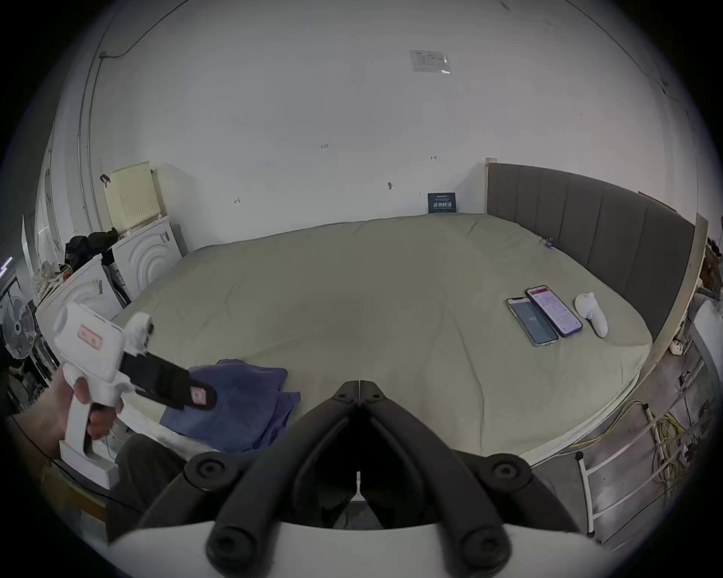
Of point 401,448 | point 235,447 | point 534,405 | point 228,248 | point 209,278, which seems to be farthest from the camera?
point 228,248

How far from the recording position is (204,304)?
56.5 cm

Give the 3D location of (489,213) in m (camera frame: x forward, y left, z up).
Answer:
(1.033, -0.726, 0.432)

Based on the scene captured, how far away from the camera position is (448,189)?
1.121 meters

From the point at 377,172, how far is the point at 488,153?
0.712 meters

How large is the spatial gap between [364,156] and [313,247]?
63.1cm

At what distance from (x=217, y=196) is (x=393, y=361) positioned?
1497 mm

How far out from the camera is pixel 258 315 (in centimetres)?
49.1

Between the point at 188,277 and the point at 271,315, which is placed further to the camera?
the point at 188,277

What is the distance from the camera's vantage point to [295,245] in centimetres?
92.9

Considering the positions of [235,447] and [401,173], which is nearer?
[235,447]

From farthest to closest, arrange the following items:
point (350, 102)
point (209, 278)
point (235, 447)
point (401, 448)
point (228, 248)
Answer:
point (228, 248) > point (350, 102) > point (209, 278) > point (235, 447) > point (401, 448)

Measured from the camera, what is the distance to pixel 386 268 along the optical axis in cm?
61.1

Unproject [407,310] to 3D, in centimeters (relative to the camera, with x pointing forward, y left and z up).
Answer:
(44.5, -9.7, -4.5)

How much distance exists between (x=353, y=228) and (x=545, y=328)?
90.5 cm

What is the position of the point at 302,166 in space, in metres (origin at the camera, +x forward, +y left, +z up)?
(1.073, 0.343, 0.705)

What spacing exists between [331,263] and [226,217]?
1.055 m

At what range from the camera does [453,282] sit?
50.6cm

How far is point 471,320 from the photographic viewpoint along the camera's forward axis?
39.4 cm

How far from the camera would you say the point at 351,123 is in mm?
944

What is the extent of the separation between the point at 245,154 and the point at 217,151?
0.769 ft

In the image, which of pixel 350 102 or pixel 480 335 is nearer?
pixel 480 335

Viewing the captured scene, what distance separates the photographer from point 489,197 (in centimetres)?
100.5
